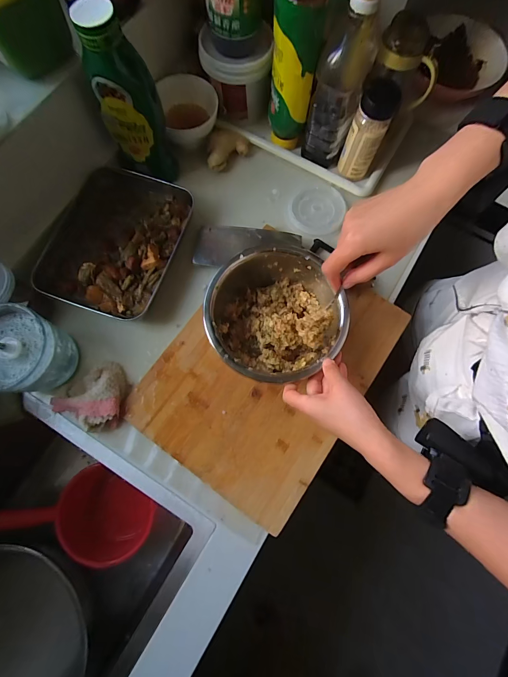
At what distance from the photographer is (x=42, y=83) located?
0.438 meters

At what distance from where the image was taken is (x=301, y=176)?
1.970 feet

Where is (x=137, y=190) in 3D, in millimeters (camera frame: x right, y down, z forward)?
(-211, -267, 562)

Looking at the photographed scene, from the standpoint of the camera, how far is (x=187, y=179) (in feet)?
2.006

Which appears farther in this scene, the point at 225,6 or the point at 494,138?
the point at 225,6

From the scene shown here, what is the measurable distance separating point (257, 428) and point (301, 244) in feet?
1.068

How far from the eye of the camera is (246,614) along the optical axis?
1.218 meters

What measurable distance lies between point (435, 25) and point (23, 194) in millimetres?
903

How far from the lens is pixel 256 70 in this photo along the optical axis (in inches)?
20.76

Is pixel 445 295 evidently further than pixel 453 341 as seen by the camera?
Yes

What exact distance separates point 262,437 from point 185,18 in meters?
0.768

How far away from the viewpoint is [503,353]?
26.7 centimetres

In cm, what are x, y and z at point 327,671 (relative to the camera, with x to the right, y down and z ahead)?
(26.3, 118.9, 111.0)

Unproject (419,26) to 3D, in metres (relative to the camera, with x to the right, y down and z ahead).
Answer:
(0.270, -0.509, 0.506)

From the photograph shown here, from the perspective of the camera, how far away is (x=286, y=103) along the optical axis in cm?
50.5

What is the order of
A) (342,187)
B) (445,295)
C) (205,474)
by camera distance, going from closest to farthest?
(205,474) < (445,295) < (342,187)

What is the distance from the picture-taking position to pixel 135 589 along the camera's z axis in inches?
23.27

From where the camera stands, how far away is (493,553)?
257 mm

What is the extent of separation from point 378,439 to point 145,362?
0.366m

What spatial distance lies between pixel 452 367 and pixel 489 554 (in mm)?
210

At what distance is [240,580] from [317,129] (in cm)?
72.2

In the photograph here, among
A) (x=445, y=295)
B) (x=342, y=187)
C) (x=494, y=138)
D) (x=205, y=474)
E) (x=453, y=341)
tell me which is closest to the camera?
(x=494, y=138)

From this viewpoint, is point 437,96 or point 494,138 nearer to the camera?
point 494,138
